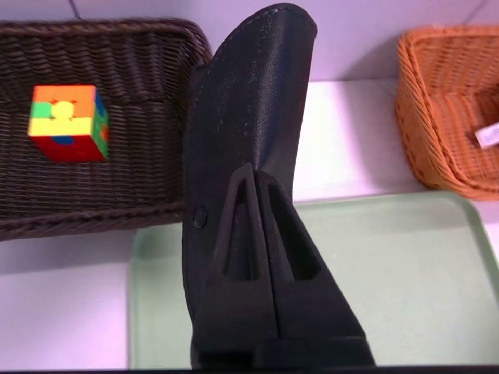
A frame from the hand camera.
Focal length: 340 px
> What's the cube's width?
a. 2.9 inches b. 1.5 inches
a. 2.9 inches
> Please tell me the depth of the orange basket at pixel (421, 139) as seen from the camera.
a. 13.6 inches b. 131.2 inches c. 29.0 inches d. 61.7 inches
a. 13.6 inches
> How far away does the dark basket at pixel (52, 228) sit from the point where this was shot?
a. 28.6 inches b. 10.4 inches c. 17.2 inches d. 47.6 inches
b. 10.4 inches
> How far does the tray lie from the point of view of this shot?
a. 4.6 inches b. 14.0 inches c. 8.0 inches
b. 14.0 inches
